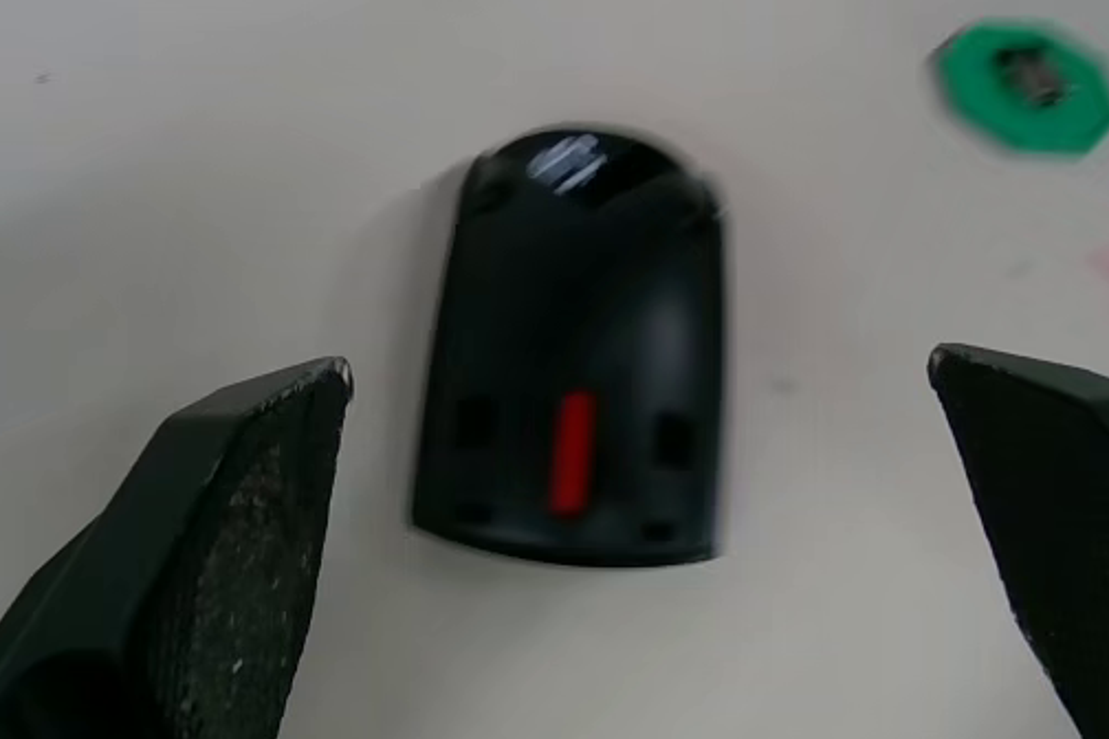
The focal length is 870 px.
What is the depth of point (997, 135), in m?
0.214
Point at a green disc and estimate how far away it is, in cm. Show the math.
Pixel: (1017, 80)
Opposite edges: (953, 37), (1103, 133)
Size in pixels = sqrt((1103 - 953)^2 + (133 - 37)^2) = 178 px
Real size: about 4.5 cm
Distance = focal length * real size / size in pixels = 870 * 4.5 / 178 = 22.0 cm
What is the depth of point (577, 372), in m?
0.153
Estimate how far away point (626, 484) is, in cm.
14.6
